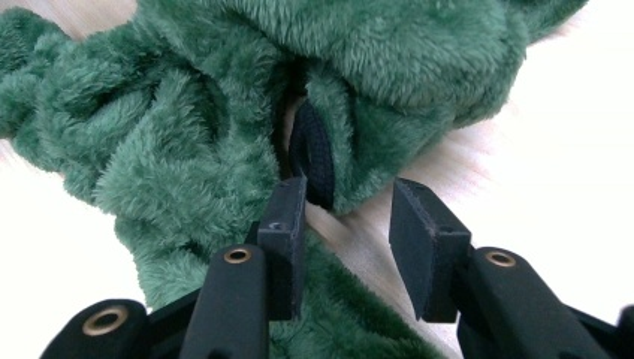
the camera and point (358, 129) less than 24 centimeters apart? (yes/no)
Yes
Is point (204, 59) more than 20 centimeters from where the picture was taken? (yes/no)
No
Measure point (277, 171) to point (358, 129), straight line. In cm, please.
roughly 3.3 centimeters
